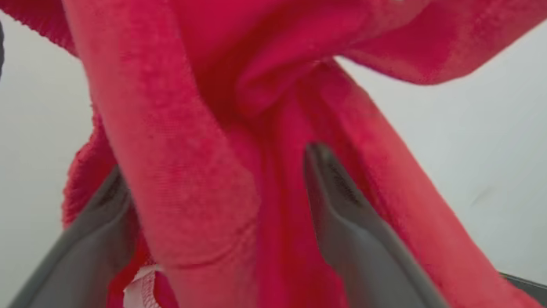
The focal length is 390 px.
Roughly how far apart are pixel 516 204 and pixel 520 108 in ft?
0.440

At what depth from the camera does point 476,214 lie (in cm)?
59.2

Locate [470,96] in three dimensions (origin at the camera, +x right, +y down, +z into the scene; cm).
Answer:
(23.9, -7.2, 52.0)

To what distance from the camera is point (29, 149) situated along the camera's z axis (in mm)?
567

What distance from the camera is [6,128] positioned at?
1.742 feet

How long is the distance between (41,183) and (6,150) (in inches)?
3.24

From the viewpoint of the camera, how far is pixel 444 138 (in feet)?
1.845

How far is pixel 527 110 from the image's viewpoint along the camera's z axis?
1.627 feet

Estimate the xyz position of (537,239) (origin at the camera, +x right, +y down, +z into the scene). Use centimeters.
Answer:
(33.9, 11.0, 56.3)

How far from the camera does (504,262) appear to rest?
60.7 cm

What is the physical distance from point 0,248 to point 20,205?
73 mm

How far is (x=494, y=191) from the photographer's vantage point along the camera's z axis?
56.6cm

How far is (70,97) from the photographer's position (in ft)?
1.977

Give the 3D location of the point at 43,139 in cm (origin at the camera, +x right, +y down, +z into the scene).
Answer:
(-37.3, -2.3, 58.4)

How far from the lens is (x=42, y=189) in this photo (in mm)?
597
